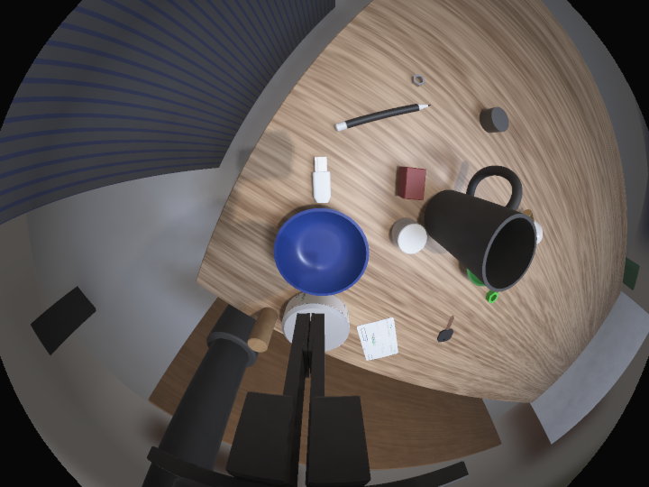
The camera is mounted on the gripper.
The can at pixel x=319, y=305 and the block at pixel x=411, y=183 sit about 16 cm from each other.
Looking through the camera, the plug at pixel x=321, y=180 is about 20 cm away.
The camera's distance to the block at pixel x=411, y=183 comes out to 19 cm.
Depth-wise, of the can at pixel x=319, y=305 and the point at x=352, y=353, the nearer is the can at pixel x=319, y=305.
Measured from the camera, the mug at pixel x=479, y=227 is 13 cm away.
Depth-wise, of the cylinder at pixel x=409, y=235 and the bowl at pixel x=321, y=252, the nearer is the cylinder.
